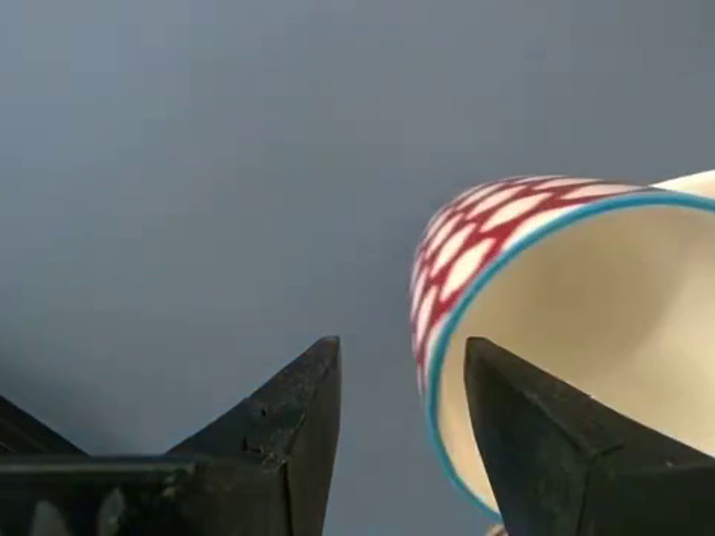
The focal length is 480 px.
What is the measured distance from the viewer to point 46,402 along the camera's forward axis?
0.743 ft

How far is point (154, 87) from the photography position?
0.183 m

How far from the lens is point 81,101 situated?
0.185m

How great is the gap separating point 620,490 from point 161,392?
0.212m

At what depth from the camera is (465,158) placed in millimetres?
193

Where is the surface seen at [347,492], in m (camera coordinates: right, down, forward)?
(-0.005, 0.114, 0.243)

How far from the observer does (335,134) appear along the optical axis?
0.622ft

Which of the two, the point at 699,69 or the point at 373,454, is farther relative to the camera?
the point at 373,454

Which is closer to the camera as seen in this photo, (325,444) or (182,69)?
(325,444)

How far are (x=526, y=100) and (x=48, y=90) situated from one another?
0.183 meters

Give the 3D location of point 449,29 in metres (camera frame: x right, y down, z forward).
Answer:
(0.034, -0.088, 0.178)

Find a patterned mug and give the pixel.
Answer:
(611, 328)

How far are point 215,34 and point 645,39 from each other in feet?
0.527

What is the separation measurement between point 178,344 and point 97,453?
7.5 centimetres

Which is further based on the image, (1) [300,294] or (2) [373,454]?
(2) [373,454]

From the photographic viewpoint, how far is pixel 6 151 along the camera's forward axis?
19.0 centimetres

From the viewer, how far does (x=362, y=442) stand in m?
0.234

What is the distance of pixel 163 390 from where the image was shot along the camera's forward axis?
0.736ft
